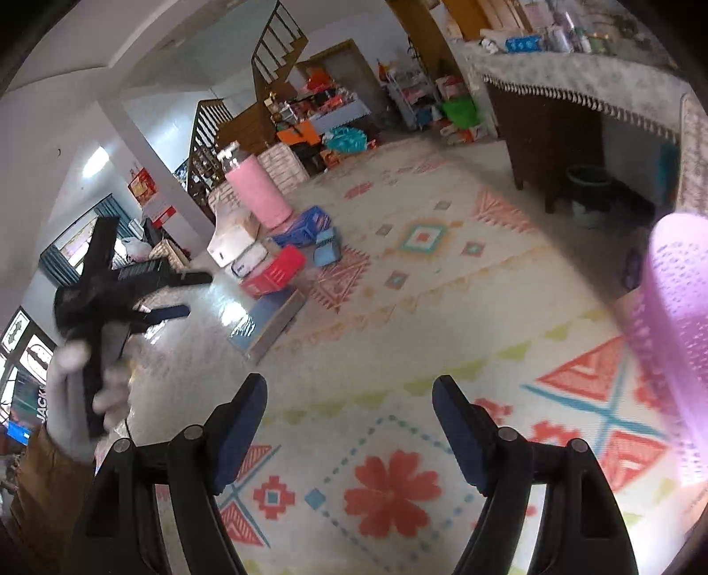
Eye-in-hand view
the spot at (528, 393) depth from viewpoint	11.9 cm
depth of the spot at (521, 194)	136.1 cm
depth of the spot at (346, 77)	340.3 cm
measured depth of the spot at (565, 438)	9.1 cm
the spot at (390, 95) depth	314.6 cm
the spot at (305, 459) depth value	15.8 cm
